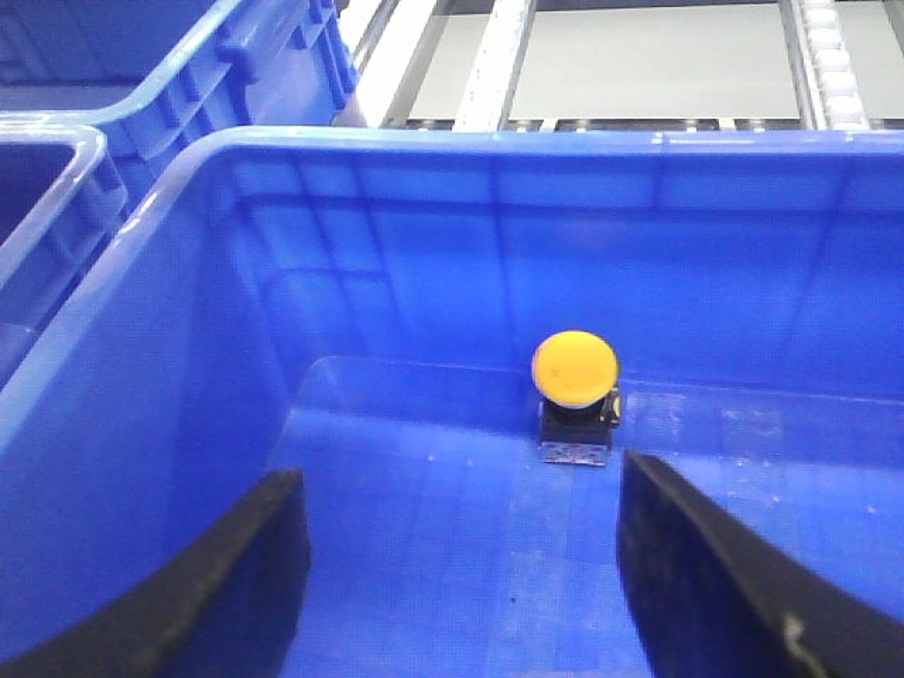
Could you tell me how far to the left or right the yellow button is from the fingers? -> 5.4 cm right
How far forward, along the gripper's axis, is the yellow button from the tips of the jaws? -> 17.8 cm
